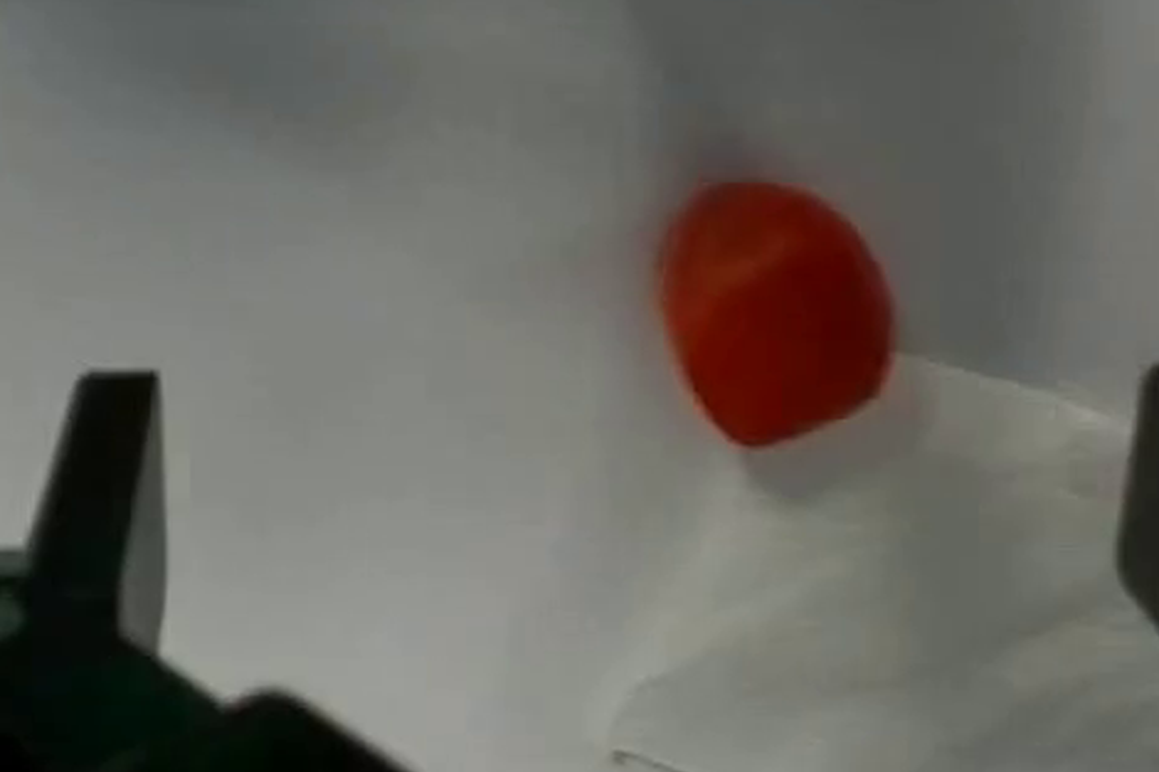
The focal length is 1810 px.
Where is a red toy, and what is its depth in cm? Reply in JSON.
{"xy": [775, 314], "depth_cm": 39.8}
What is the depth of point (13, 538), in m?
0.462
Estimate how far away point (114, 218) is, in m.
0.437
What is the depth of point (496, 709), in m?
0.472
